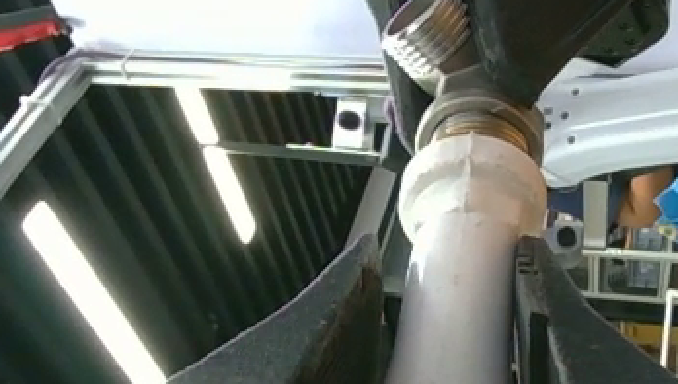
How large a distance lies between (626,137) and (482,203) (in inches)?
15.42

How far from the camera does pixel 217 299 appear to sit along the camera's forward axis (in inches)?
157.62

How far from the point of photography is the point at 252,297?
14.107ft

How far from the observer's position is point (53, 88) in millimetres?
1025

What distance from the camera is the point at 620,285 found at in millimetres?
4416

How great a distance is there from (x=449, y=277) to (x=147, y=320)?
137.80 inches

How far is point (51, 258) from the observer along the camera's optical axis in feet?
9.542

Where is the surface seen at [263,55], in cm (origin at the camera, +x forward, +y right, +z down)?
(98.7, -8.2, -15.8)

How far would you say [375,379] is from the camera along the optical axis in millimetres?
129

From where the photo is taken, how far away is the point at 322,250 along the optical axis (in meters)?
4.855

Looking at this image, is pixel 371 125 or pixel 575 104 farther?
pixel 371 125

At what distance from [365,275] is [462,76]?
64 mm

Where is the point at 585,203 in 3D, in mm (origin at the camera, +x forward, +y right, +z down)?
(957, 291, 14)

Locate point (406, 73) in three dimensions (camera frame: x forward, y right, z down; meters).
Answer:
(0.185, 0.015, -0.026)

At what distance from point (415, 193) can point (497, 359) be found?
0.136 ft

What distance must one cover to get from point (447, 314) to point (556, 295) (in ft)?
0.063

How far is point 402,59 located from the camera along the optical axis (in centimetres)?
17.9

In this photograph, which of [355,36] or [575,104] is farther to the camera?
[355,36]

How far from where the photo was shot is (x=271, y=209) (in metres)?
4.315

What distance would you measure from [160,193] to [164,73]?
8.230 ft
